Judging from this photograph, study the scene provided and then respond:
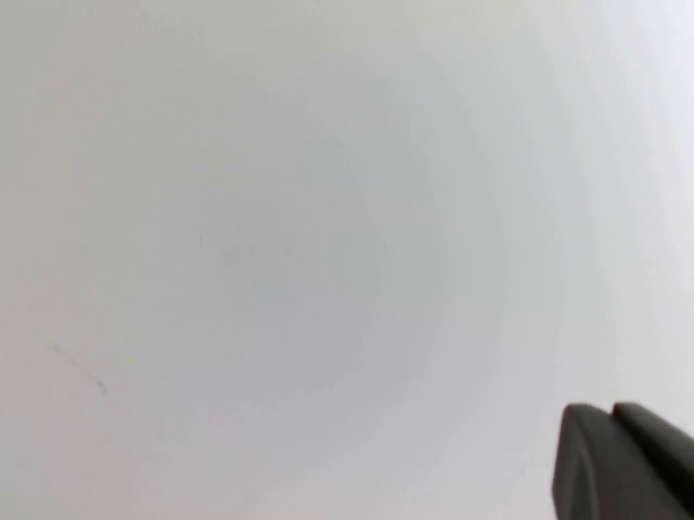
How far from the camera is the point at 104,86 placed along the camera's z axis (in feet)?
1.31

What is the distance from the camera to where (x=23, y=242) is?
0.41m

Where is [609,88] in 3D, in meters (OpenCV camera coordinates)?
(0.163, -0.115, 0.409)

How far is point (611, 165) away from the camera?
41.5 centimetres

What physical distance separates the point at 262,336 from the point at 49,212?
0.15 meters

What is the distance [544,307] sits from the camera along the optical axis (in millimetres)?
421

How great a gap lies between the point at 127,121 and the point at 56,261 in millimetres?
96

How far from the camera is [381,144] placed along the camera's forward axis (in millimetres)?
407

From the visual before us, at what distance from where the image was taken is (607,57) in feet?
1.34

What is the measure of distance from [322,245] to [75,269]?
6.02 inches

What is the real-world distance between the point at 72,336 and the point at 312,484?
17.9cm

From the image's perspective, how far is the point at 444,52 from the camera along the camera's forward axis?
1.322 ft

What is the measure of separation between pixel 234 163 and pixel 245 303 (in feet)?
0.29

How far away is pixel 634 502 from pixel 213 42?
1.232 feet

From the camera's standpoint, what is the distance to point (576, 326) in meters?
0.42

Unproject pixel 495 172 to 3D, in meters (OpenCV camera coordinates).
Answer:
(0.094, -0.063, 0.412)

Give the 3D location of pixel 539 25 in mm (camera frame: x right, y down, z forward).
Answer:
(118, -152, 404)

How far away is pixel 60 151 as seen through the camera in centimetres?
40.1
